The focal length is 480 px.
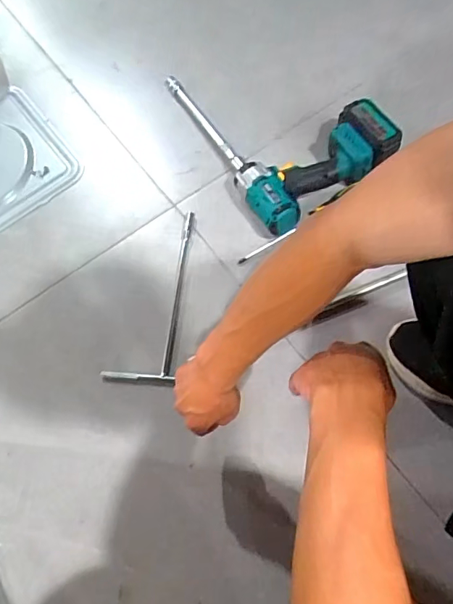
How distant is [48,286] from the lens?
755mm

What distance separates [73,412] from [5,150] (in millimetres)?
516

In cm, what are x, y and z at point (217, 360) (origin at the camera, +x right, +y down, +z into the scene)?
(-0.9, 6.0, 49.0)

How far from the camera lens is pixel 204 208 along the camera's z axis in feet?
2.576

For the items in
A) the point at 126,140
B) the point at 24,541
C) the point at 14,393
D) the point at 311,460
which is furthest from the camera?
the point at 126,140

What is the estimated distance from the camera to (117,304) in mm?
770

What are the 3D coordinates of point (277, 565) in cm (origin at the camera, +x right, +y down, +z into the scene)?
(6.3, 32.6, 59.7)

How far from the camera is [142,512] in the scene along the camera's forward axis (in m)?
0.629

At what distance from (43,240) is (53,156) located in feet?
0.562

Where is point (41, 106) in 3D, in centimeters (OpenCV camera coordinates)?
(-36.4, -38.6, 94.5)

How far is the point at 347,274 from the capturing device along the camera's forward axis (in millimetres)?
375

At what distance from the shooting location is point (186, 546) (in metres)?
0.616

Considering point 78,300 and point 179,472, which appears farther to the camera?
point 78,300

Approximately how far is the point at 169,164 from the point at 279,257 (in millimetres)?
507

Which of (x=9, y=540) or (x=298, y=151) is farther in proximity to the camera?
(x=298, y=151)

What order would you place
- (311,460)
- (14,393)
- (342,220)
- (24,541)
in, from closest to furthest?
(311,460), (342,220), (24,541), (14,393)

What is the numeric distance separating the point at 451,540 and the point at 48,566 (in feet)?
1.652

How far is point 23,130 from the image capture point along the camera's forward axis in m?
0.887

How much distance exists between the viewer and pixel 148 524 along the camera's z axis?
0.624 m

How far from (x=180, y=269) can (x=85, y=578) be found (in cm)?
43.3

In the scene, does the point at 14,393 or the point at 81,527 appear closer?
the point at 81,527

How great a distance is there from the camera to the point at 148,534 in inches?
24.41

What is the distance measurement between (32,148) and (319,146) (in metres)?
0.507
